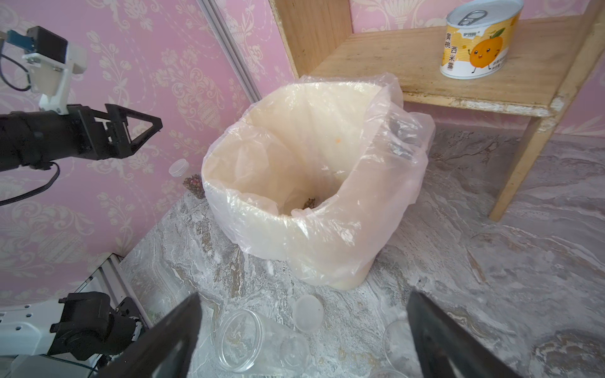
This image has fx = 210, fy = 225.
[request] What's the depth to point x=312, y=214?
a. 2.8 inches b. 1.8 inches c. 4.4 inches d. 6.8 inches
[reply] d
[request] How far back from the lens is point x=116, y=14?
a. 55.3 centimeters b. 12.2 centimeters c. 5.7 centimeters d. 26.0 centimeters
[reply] a
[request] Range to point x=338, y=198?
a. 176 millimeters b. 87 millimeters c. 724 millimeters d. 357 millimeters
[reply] a
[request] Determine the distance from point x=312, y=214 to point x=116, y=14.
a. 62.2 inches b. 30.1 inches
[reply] b
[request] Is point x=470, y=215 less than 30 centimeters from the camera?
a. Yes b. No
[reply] b
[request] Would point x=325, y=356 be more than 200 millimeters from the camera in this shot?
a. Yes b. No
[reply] a
